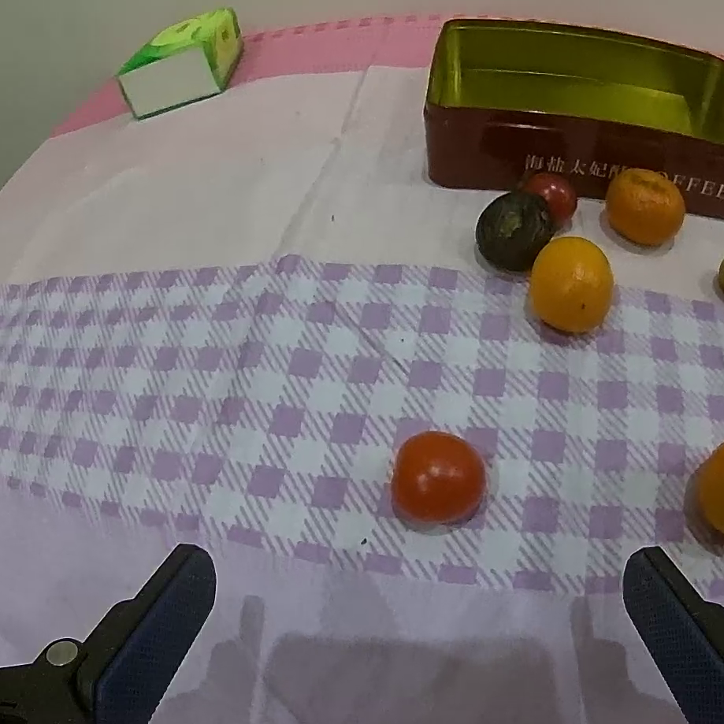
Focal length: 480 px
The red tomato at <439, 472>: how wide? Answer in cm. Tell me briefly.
Best guess: 3.0 cm.
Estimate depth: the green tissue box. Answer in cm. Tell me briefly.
It's 31.9 cm away.
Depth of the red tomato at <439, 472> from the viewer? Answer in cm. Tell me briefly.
Approximately 15.2 cm.
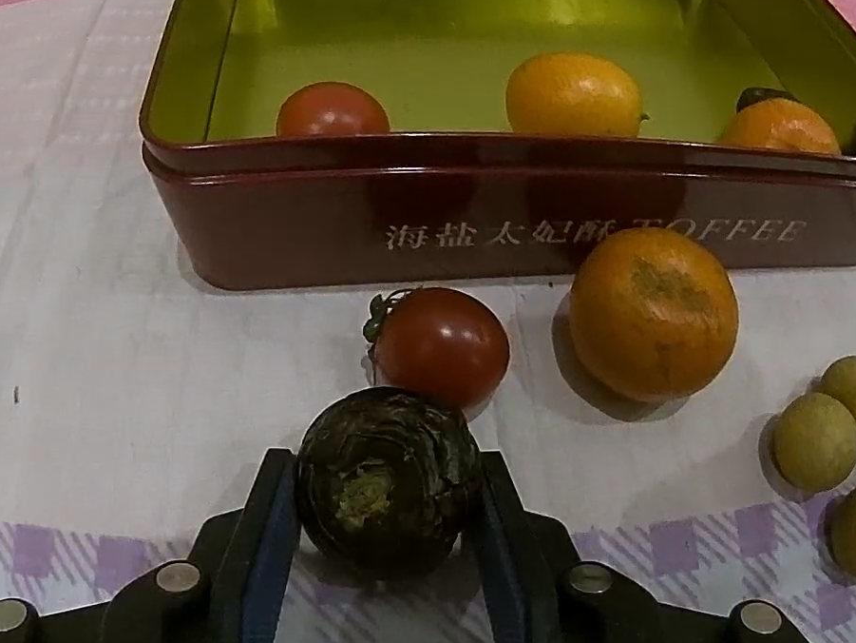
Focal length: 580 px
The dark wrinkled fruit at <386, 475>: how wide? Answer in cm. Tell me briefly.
Best guess: 3.5 cm.
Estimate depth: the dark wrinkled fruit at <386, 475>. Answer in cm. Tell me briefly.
It's 10.3 cm away.
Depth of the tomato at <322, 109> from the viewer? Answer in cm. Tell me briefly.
Approximately 14.4 cm.
